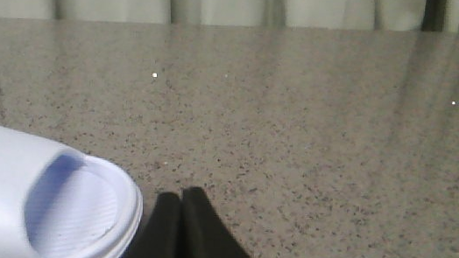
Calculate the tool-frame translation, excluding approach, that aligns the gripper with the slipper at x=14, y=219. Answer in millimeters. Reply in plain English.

In the tool frame, pointing the fingers straight at the slipper at x=14, y=219 calls for a shift of 70 mm to the left and 37 mm down.

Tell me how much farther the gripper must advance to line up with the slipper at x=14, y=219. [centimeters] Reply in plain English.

For the fingertips to be even with the slipper at x=14, y=219, the arm must advance 5.5 cm.

